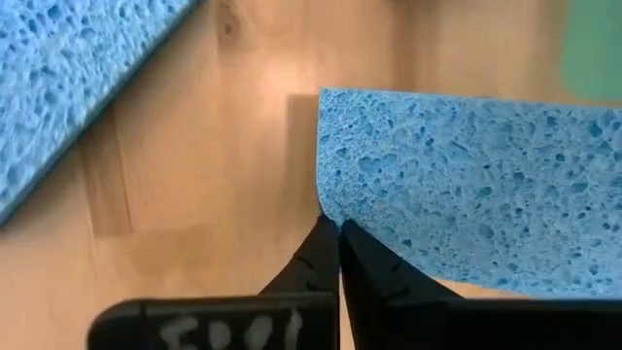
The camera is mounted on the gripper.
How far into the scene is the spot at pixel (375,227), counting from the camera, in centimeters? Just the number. 10.1
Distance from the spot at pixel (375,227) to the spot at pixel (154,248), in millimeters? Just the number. 74
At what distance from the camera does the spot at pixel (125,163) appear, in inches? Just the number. 3.9
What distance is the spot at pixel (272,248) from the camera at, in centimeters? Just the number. 11.8
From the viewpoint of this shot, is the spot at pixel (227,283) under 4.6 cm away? no
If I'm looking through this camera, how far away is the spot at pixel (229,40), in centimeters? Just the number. 10.0
